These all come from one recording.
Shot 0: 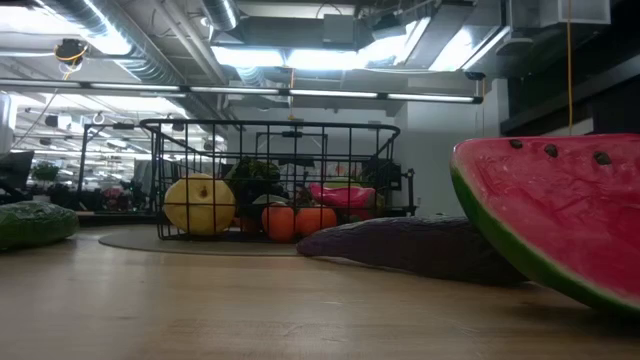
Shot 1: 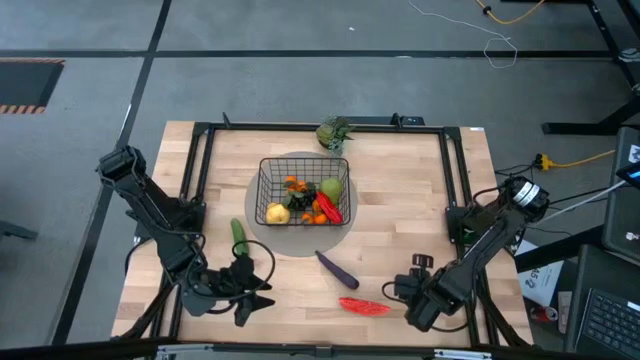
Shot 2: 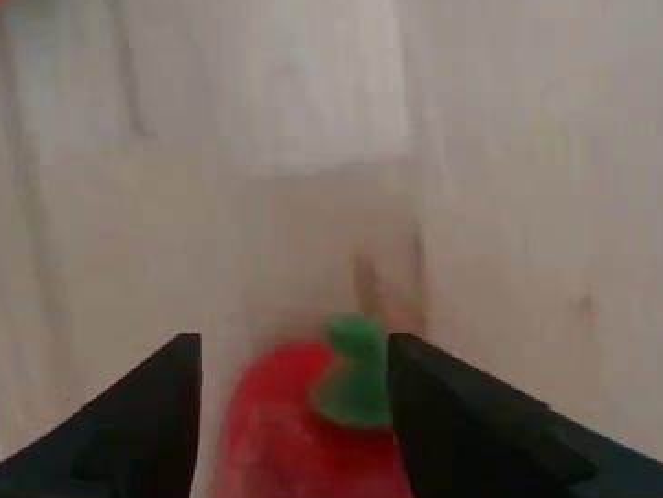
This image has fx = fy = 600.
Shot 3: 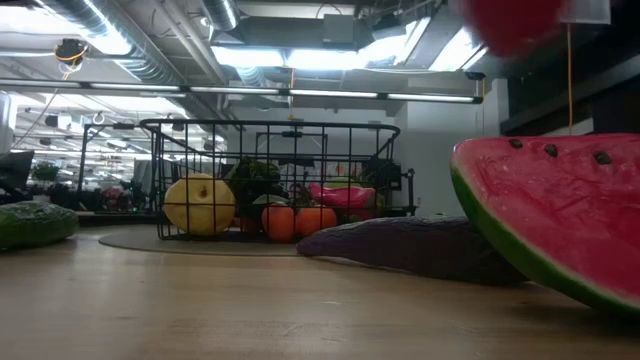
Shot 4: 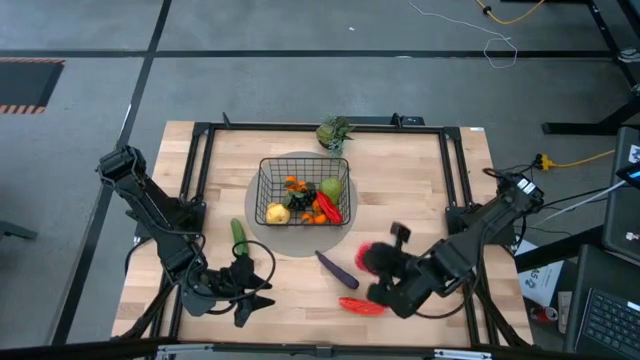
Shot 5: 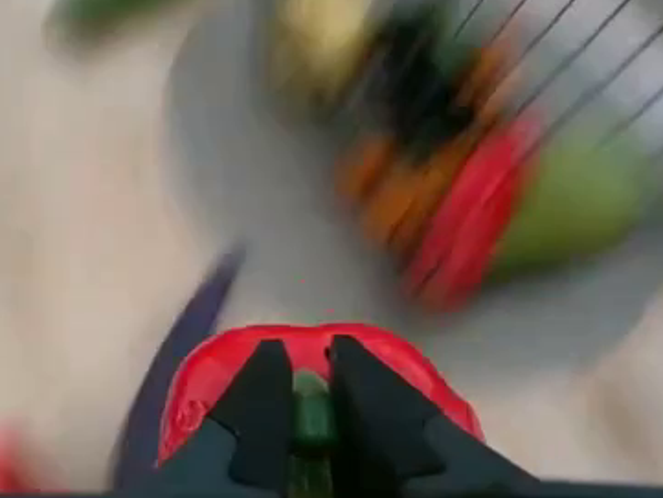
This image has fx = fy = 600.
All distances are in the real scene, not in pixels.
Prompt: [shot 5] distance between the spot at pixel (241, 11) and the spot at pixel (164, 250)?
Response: 20.6 centimetres.

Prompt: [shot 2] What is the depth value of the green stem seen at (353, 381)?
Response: 12.9 centimetres.

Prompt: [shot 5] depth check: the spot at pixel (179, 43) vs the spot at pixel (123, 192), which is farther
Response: The spot at pixel (179, 43).

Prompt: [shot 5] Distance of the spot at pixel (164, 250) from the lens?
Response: 36.0 centimetres.

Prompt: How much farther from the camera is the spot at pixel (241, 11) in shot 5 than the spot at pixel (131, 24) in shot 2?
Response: 31.7 centimetres.

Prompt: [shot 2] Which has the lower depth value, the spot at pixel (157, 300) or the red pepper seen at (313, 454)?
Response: The red pepper seen at (313, 454).

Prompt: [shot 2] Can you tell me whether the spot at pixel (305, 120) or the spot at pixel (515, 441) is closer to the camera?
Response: The spot at pixel (515, 441).

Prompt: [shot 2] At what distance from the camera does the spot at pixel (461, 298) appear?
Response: 16.5 centimetres.

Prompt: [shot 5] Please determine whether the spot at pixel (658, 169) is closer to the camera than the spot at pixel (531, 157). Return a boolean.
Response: False

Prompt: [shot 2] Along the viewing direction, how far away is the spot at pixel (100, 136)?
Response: 13.7 centimetres.

